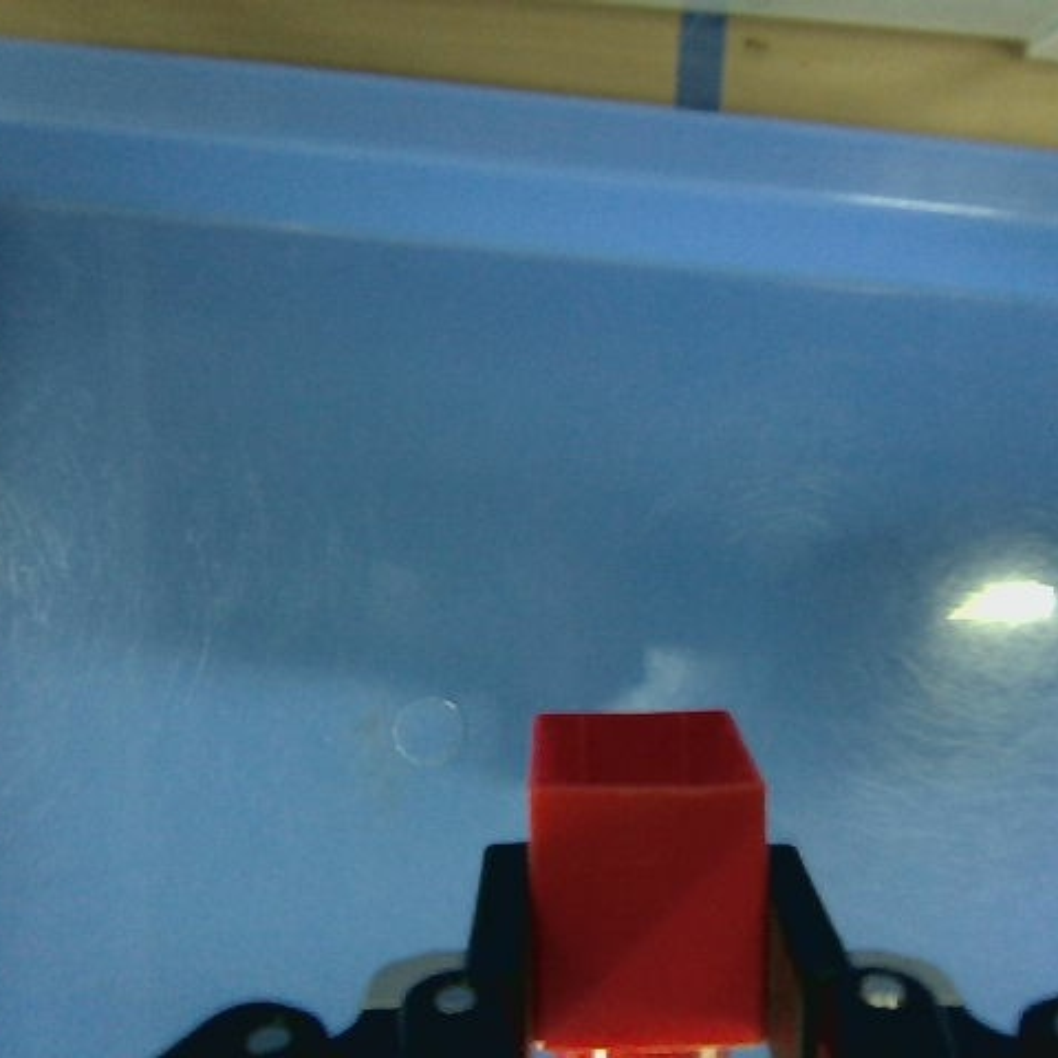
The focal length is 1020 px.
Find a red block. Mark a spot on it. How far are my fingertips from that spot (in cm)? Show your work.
Where the fingertips would meet: at (651, 899), depth ≈ 16.0 cm
Red block: at (646, 854), depth ≈ 14.0 cm
Forward = object depth - fingertip depth = 14.0 - 16.0 = -2.0 cm
Right of the fingertips ≈ -0.2 cm
Down from the fingertips ≈ -1.4 cm
Distance = √(forward² + right² + down²) = √((-2.0)² + (-0.2)² + (-1.4)²) = 2.4 cm
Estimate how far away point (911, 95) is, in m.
0.219
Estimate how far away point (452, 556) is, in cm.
23.0
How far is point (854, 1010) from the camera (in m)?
0.110
